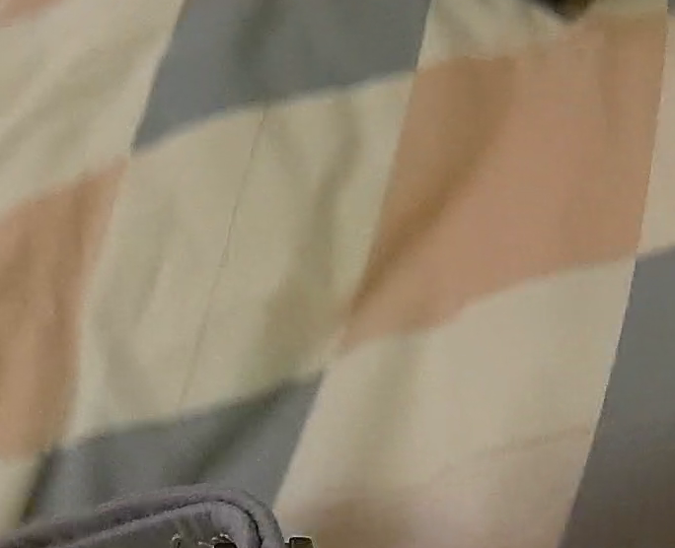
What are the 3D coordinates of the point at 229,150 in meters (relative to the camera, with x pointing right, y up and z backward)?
(-0.048, 0.057, -0.330)

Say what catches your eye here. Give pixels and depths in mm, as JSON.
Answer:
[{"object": "checked quilt", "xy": [272, 199], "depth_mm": 322}]

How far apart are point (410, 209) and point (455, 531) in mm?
137

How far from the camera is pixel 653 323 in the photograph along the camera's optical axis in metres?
0.265

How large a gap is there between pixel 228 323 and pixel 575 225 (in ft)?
0.494

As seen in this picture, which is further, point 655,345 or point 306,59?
point 306,59

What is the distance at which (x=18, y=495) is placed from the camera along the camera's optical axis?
285 millimetres

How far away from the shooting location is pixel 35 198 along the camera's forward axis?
0.342 m

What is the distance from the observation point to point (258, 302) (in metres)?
0.309

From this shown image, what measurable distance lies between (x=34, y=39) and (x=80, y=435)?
0.727ft

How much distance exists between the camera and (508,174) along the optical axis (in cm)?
31.9

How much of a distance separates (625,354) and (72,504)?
0.744ft

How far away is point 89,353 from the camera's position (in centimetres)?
31.1

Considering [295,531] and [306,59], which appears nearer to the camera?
[295,531]

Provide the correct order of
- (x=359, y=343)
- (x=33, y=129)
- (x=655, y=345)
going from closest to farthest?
(x=655, y=345) → (x=359, y=343) → (x=33, y=129)

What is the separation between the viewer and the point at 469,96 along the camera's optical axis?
1.099 feet

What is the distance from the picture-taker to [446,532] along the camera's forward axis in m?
0.259

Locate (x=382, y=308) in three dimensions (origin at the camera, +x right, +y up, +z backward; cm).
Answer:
(1.9, -1.4, -31.0)
